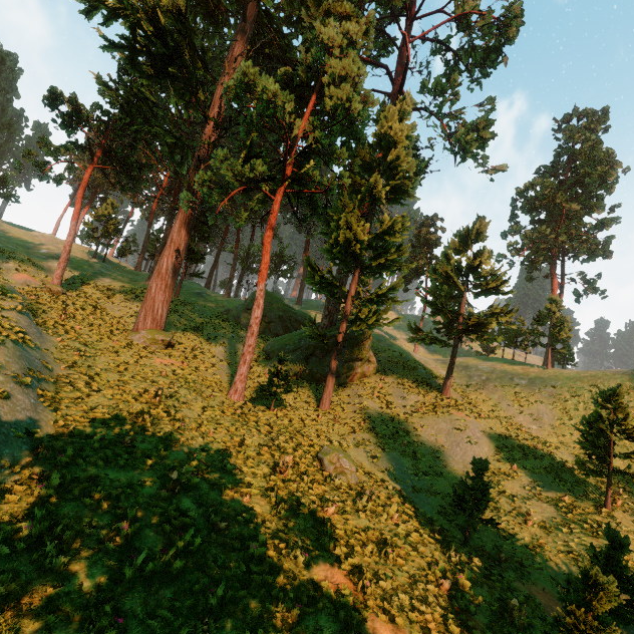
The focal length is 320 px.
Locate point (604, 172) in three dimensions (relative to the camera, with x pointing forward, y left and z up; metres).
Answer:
(44.69, -40.09, 20.17)

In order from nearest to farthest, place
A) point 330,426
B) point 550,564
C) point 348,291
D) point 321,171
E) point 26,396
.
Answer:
point 26,396, point 550,564, point 330,426, point 348,291, point 321,171

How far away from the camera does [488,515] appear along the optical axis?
15774mm

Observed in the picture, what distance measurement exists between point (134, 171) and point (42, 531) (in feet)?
106

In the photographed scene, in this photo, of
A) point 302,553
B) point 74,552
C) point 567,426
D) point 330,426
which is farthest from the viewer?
point 567,426

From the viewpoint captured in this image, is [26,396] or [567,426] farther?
[567,426]

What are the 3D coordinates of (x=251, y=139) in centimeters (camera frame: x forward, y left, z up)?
(2083, 424, 1143)

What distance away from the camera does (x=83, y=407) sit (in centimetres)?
1207

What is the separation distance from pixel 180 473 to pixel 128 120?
3092 cm

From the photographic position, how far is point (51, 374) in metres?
13.2

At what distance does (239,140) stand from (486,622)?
2821cm

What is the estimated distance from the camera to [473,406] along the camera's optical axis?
27296 mm

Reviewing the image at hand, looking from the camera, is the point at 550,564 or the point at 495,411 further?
the point at 495,411

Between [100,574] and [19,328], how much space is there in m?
12.0

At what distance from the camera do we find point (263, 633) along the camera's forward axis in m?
6.71

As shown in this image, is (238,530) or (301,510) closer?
(238,530)

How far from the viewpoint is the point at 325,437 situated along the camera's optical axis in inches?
721

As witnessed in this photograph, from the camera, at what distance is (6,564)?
6.38 metres

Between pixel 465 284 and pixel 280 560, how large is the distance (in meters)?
27.4

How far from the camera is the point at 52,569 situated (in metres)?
6.48

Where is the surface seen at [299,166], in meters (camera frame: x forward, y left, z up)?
(23.66, 1.28, 11.08)

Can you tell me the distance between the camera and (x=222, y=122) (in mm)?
24476

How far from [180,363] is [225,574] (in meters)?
15.0
